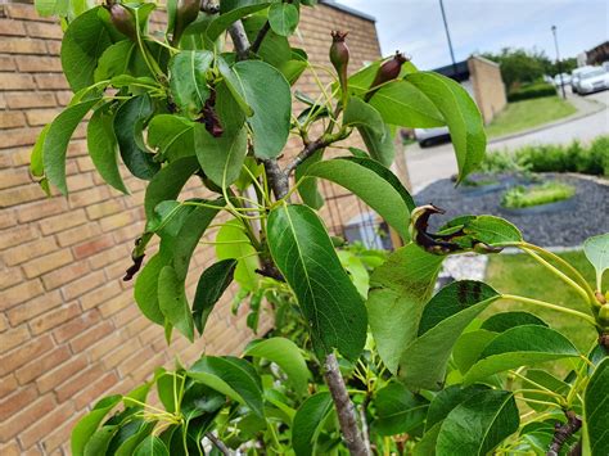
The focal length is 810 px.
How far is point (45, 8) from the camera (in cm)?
153.1
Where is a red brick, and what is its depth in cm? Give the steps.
Position in the image: (46, 424)
Edge pixels: (21, 442), (73, 405)
Size in pixels = √((73 − 21)² + (442 − 405)²) = 64 px
Physical size ≈ 18.0 cm
Depth = focal length × physical size / size in pixels = 810 × 18.0 / 64 = 227.8 cm
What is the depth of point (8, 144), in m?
2.282
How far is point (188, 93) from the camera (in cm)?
138.7
